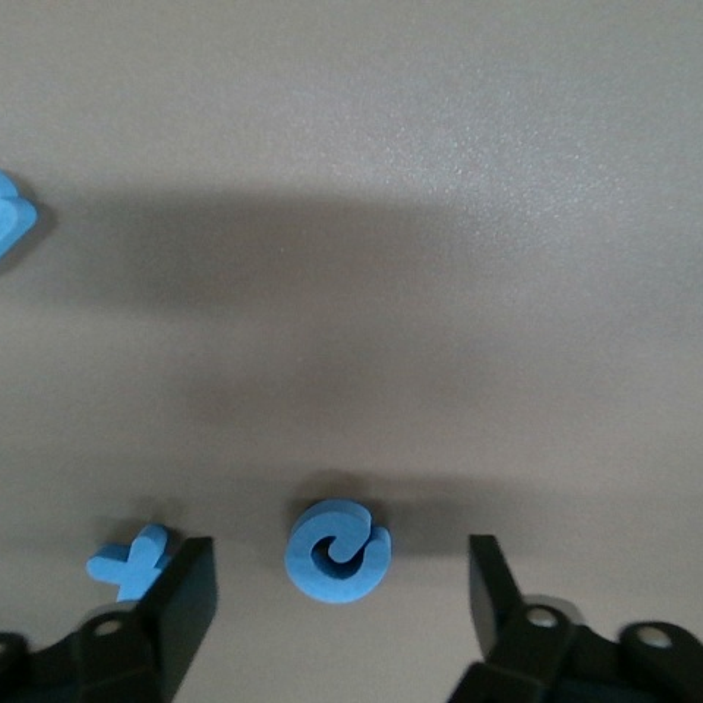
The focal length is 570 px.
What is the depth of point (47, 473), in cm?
17.3
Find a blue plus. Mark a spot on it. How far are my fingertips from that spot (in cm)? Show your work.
Where the fingertips would meet: pixel (340, 560), depth ≈ 16.4 cm
Blue plus: pixel (132, 567), depth ≈ 17.4 cm
Ahead = object depth − fingertip depth = 17.4 − 16.4 = 1.0 cm
Right of the fingertips ≈ -6.5 cm
Down from the fingertips ≈ 0.6 cm
Straight-line distance = √(ahead² + right² + down²) = √(1.0² + (-6.5)² + 0.6²) = 6.6 cm
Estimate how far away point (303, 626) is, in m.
0.187
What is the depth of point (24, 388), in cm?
16.7
